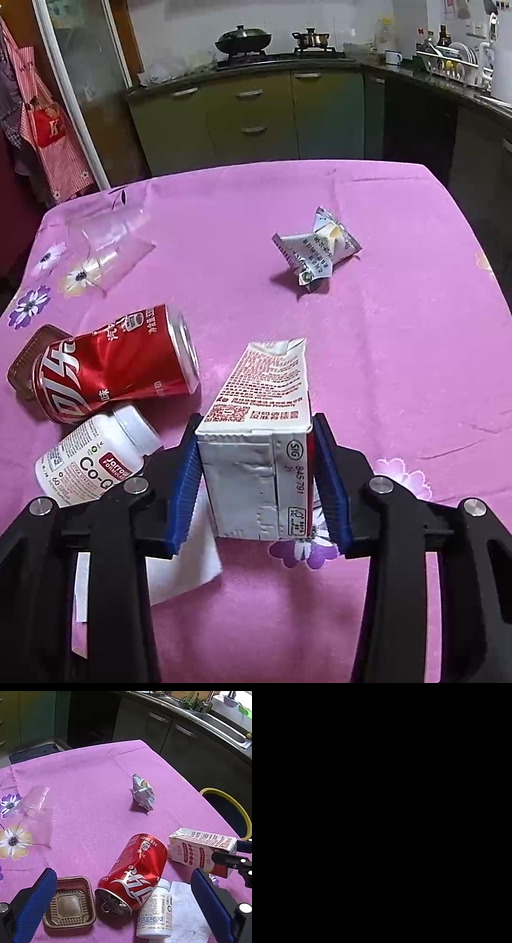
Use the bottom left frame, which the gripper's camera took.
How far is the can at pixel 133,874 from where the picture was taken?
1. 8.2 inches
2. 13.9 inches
1
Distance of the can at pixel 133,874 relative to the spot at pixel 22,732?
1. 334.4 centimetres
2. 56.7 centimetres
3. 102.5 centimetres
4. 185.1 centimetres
4
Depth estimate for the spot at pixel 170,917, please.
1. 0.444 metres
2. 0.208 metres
2
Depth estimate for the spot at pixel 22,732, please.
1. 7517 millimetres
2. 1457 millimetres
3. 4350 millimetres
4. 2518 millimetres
2
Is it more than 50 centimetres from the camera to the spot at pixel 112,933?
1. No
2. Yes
1
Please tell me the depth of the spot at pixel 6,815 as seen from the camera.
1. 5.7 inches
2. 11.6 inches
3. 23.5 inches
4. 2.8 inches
2
